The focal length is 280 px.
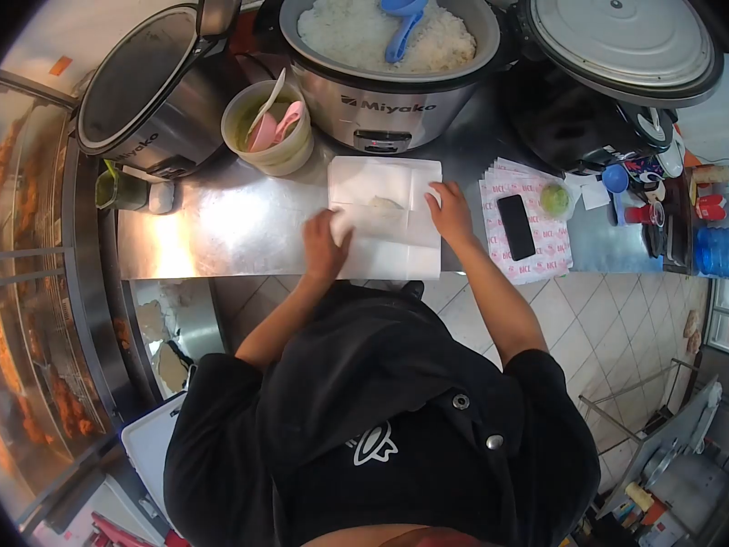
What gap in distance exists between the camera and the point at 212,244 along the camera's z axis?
64.2cm

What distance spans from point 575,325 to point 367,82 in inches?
79.38

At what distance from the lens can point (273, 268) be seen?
651 millimetres

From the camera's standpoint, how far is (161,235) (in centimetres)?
63.5

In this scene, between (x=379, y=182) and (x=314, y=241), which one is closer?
(x=314, y=241)

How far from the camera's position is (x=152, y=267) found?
0.642 meters

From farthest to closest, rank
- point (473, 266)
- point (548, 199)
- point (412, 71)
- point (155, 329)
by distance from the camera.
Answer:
point (155, 329) > point (548, 199) > point (473, 266) > point (412, 71)

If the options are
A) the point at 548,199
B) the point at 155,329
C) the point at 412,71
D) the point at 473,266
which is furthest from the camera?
the point at 155,329

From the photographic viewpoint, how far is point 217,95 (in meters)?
0.443

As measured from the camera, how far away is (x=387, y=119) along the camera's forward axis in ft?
1.732

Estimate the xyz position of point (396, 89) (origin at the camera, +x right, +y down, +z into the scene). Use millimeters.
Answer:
(44, -259, 330)

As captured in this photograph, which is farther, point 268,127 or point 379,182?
point 379,182

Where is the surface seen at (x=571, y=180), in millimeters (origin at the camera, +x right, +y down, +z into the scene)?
(608, -284, 629)

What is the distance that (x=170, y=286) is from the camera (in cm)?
129.3

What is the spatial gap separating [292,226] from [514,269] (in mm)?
564

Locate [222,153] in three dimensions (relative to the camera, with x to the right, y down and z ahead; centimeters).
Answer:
(-37.4, -31.7, 61.9)

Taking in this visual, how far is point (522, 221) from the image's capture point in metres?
0.638

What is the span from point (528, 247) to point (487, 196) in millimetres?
174

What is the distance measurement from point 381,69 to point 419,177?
0.284 metres

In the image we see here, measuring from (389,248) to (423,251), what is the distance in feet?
0.263

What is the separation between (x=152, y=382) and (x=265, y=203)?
0.720 meters

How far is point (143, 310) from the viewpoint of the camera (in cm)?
138.1

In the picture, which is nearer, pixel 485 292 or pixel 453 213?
pixel 485 292
